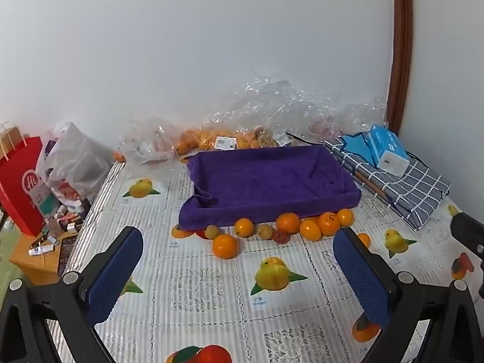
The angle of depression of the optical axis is 37 deg.
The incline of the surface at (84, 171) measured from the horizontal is 85 deg.
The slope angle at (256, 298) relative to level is 0 deg.
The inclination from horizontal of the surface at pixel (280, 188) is 2 deg.
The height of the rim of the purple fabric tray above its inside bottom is 3.3 centimetres.
